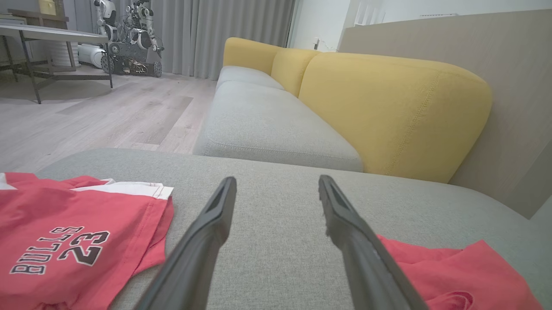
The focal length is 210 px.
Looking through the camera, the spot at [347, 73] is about 0.983 metres away.
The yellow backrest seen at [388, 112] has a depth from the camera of 0.702 metres.
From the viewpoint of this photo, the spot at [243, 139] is 0.626 metres away.
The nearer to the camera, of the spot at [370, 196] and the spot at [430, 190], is the spot at [370, 196].
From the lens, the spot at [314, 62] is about 1.403 metres away.
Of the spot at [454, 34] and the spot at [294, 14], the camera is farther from the spot at [294, 14].
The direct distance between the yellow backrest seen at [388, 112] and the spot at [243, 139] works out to 0.491 metres.
